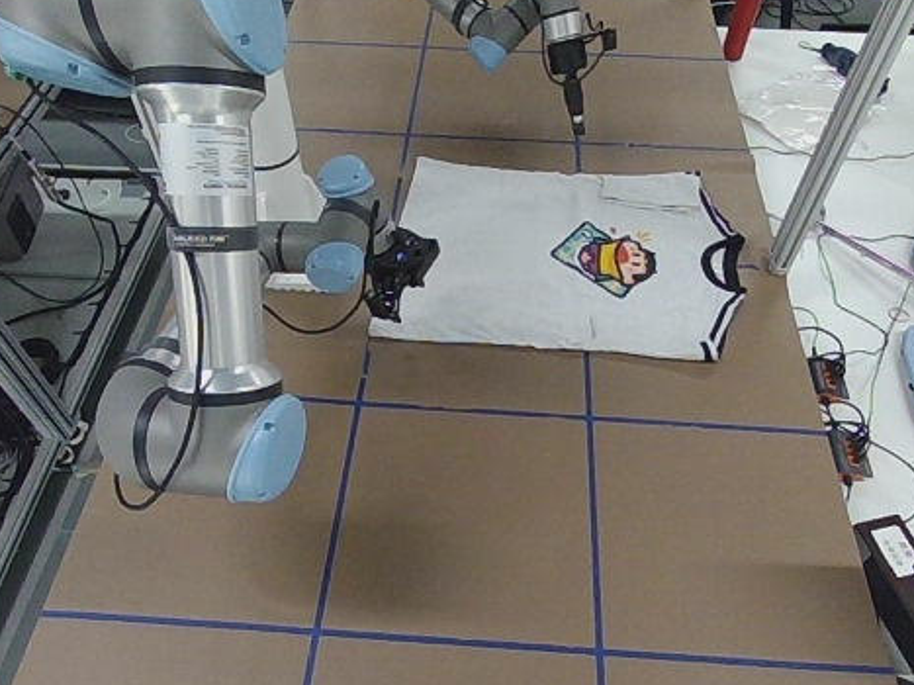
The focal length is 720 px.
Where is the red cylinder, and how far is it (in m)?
(750, 0), 1.969 m
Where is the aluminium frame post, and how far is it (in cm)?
(903, 0), 101.5 cm
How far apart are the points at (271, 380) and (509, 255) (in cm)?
83.5
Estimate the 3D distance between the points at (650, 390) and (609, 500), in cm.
24.3
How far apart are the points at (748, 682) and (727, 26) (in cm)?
189.7
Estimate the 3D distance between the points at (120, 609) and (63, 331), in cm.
159.0
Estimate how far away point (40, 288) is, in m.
2.431
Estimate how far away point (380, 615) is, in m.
1.034
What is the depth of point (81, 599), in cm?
104.7
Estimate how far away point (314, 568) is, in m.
1.077
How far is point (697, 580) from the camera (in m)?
1.066
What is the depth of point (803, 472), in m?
1.177
